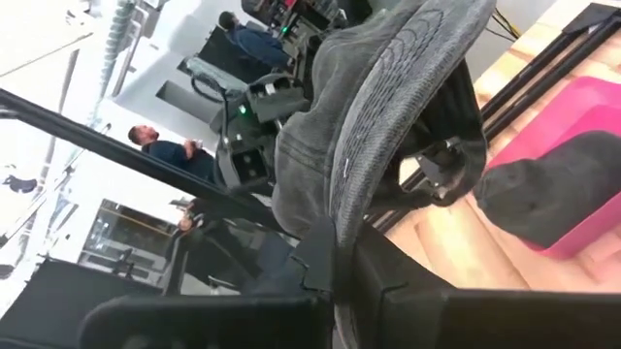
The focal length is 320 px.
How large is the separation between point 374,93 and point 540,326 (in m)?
0.073

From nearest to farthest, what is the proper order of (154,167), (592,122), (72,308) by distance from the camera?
(592,122) → (154,167) → (72,308)

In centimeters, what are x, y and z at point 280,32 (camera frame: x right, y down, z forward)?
(-32.8, -173.4, 375.0)

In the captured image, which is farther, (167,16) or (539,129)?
(167,16)

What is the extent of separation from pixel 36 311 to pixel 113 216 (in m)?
2.594

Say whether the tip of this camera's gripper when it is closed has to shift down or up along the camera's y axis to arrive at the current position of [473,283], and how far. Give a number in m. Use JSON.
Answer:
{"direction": "down", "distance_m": 0.178}

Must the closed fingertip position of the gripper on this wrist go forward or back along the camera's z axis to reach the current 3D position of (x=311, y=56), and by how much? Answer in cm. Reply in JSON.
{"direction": "forward", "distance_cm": 46.0}

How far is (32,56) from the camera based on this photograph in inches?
130.41

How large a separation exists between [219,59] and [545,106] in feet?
14.195

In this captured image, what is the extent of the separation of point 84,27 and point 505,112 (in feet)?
16.543

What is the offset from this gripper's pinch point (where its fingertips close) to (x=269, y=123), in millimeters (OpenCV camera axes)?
(-60, -86, 290)

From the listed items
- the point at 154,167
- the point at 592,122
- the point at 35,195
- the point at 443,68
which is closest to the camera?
the point at 443,68

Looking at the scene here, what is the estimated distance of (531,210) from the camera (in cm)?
46.7

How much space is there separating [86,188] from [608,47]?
5.126 metres

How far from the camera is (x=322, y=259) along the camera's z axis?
0.238 ft

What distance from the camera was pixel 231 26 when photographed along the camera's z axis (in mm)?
3980

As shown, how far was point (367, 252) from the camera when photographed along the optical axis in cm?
7.7

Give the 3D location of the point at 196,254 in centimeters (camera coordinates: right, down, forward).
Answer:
(-75.3, 52.2, 211.1)

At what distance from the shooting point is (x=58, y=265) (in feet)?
6.983

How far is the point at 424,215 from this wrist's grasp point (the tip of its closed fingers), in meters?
0.690

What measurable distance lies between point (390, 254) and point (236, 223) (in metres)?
2.269

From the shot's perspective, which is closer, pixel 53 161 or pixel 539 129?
pixel 539 129

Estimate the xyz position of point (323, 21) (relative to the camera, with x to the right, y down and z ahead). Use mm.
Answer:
(175, -1770, 3561)

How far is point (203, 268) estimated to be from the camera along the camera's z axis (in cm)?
212.2

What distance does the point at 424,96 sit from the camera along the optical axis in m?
0.082

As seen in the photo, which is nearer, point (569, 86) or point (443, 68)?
point (443, 68)

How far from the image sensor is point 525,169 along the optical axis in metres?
0.497
